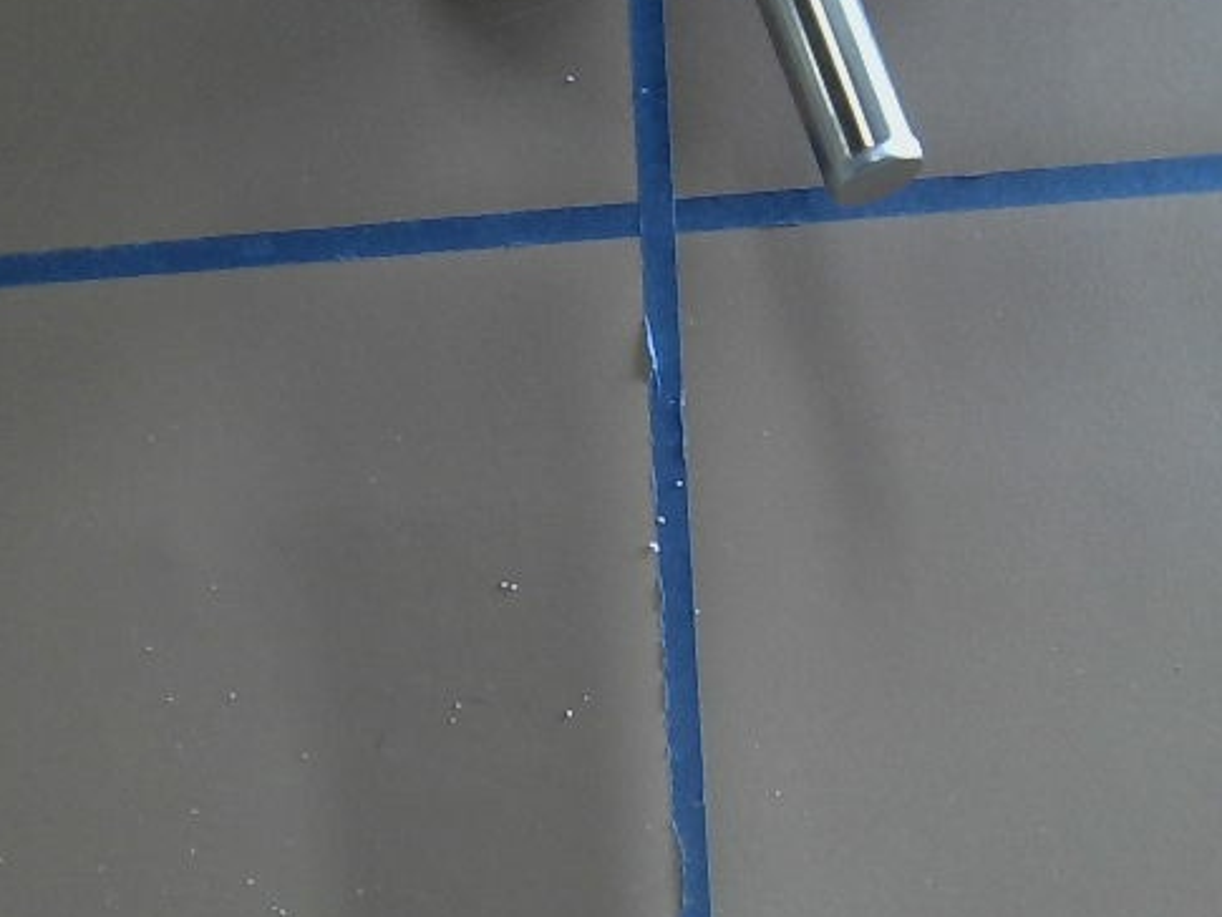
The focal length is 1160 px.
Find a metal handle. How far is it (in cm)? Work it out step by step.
Pixel: (825, 61)
Edges: (783, 68), (873, 34)
Apparent size = √((873 - 783)² + (68 - 34)²) = 96 px
Physical size ≈ 1.8 cm
Distance = focal length · physical size / apparent size = 1160 · 1.8 / 96 = 21.8 cm
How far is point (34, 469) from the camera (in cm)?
35.7
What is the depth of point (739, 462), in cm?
33.6
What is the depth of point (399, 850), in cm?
35.2
